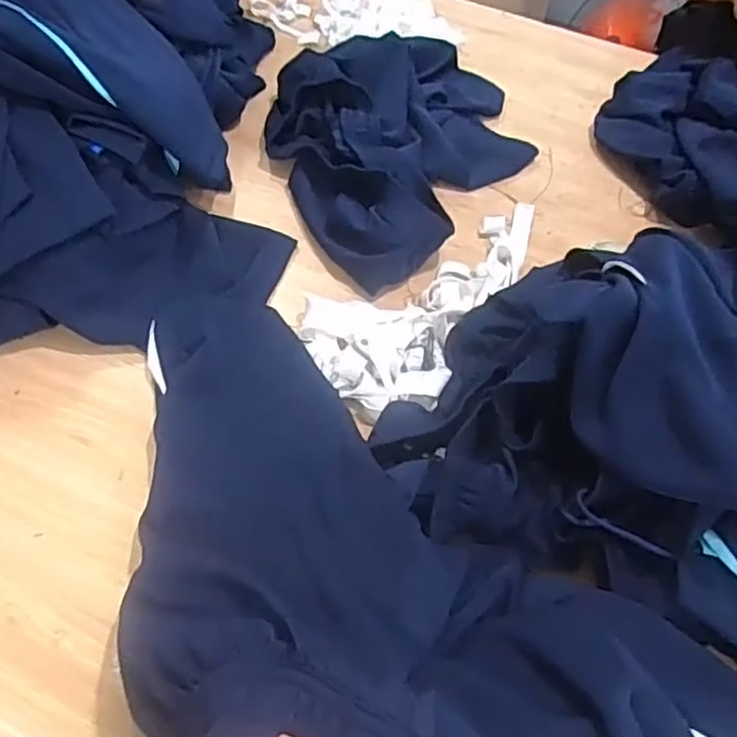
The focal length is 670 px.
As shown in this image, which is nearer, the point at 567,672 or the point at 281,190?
the point at 567,672

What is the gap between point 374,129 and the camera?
783mm

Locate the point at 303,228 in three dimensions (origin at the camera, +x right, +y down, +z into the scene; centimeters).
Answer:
(-7.2, -15.4, 74.1)

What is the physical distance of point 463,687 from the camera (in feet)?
1.34

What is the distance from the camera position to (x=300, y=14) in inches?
39.38

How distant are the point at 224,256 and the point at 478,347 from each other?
0.918 ft

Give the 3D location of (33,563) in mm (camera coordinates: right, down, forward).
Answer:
(-250, 146, 504)

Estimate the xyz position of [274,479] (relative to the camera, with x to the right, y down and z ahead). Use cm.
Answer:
(-7.5, 8.8, 53.3)

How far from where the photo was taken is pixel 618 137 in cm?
85.1

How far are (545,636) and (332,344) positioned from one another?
0.32 meters

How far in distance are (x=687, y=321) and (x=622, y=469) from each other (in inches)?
4.63

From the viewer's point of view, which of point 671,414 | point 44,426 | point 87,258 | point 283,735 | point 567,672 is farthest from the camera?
point 87,258

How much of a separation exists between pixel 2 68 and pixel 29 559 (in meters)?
0.41

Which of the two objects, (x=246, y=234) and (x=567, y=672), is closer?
(x=567, y=672)

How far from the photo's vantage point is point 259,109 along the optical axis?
2.852 feet

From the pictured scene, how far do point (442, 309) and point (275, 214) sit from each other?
23.5 cm

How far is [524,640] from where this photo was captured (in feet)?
1.43

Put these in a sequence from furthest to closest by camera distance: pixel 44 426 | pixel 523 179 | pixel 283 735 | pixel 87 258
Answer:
pixel 523 179, pixel 87 258, pixel 44 426, pixel 283 735

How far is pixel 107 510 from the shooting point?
535 millimetres

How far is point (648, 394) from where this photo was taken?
0.47 metres

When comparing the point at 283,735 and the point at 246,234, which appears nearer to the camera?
the point at 283,735

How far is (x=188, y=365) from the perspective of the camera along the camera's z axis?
59.8 cm

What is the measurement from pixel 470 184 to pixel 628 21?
4.199ft
